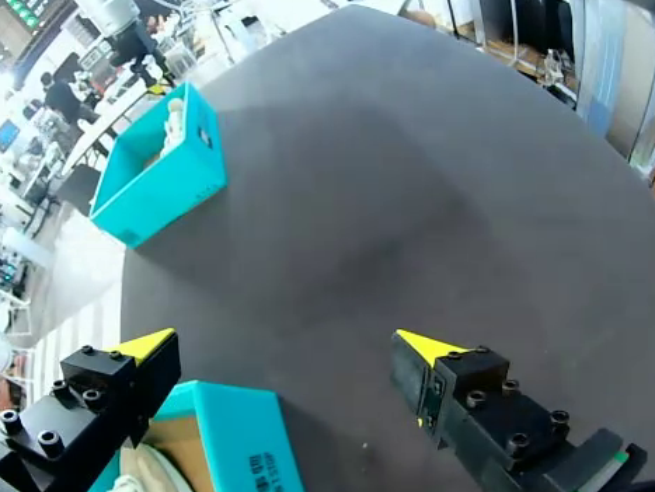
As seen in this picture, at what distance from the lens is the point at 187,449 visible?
326 millimetres

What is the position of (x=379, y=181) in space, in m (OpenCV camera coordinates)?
(0.081, -0.097, 0.441)

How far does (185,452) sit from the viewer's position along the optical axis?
0.324 m

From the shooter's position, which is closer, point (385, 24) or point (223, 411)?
point (223, 411)

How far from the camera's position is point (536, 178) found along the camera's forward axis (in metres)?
0.343

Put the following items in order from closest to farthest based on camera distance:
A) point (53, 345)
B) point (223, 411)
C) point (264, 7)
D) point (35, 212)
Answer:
point (223, 411) < point (264, 7) < point (53, 345) < point (35, 212)

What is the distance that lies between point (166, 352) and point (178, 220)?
1.831ft

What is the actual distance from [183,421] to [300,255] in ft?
1.036

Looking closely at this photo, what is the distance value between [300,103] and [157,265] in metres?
0.478

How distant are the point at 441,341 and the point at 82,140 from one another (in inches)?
118.21

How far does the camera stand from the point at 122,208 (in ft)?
1.651

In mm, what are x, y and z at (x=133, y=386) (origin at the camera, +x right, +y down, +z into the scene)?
(-56, 44, 68)

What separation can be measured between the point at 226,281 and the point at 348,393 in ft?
0.857

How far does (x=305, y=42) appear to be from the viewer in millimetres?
794

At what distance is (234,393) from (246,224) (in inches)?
11.88

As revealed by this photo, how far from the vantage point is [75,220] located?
2.889 meters

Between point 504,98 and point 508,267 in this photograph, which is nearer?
point 508,267

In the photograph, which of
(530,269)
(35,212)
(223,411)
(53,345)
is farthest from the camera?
(35,212)

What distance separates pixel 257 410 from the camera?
0.945 ft

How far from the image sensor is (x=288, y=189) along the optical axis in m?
0.502

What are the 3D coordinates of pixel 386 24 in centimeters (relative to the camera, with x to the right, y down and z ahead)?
(20.0, -63.9, 68.4)

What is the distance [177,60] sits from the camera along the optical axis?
1928 mm
